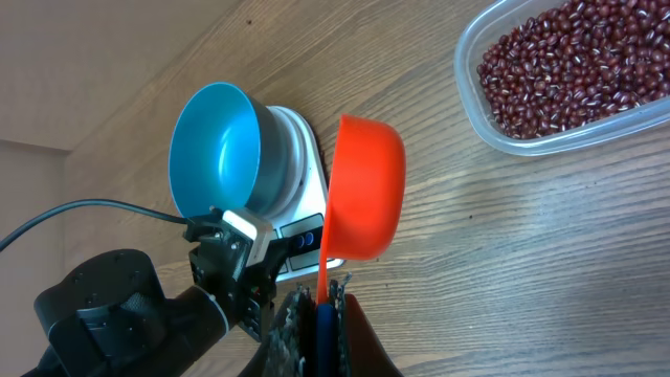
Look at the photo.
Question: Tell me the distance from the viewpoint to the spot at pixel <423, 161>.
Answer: Estimated at 13.6 inches.

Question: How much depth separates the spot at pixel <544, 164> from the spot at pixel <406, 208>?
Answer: 2.6 inches more distance.

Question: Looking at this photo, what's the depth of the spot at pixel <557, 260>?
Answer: About 10.8 inches.

